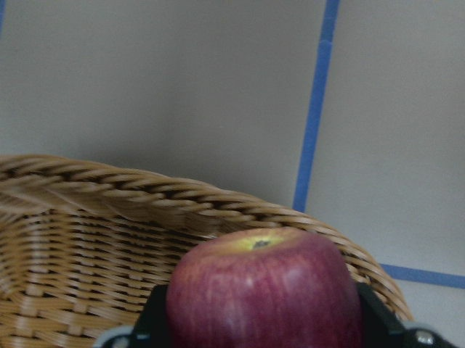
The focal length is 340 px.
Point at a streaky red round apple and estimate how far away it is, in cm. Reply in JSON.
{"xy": [263, 289], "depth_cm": 13.0}
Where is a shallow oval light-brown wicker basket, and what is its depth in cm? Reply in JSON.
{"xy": [80, 218], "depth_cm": 21.9}
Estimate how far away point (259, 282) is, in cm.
13.2
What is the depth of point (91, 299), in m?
0.22
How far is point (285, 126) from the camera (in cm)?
25.0
